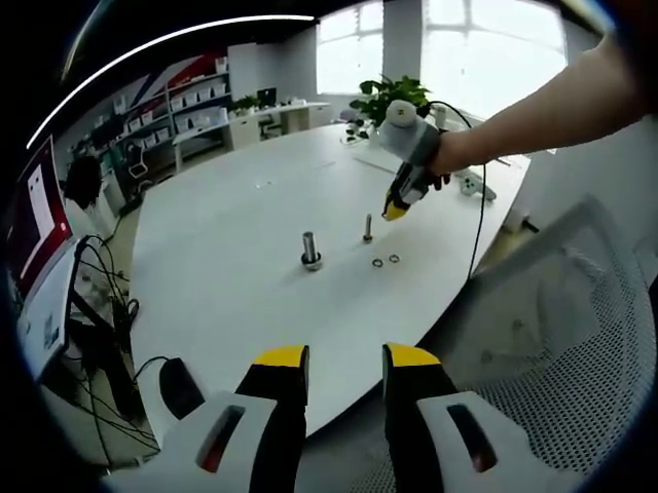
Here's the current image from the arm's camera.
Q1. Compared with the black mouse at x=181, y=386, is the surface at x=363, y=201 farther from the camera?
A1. yes

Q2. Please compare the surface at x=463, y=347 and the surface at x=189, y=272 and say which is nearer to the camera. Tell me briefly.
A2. Going with the surface at x=463, y=347.

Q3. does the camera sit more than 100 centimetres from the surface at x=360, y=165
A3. no

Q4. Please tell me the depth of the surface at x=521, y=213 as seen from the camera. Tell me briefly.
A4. Around 166.4 centimetres.

